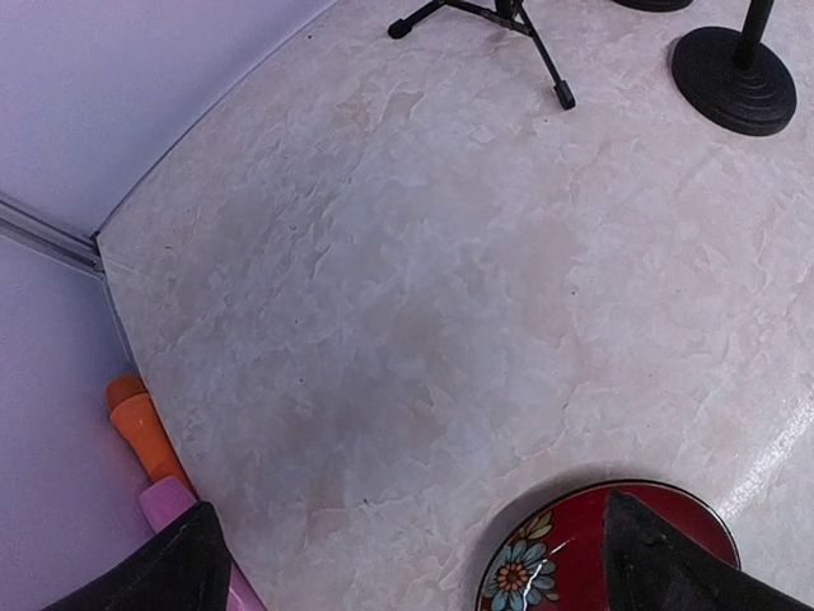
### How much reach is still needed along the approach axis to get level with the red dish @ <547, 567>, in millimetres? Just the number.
70

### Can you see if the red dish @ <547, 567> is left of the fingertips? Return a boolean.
false

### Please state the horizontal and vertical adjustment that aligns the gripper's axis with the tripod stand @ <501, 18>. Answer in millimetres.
79 right, 164 up

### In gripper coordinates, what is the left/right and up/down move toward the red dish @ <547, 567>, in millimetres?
79 right, 145 down

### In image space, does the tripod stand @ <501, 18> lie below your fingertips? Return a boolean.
false

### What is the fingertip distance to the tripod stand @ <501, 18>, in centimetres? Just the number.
37.9

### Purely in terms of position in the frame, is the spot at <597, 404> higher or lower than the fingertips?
higher

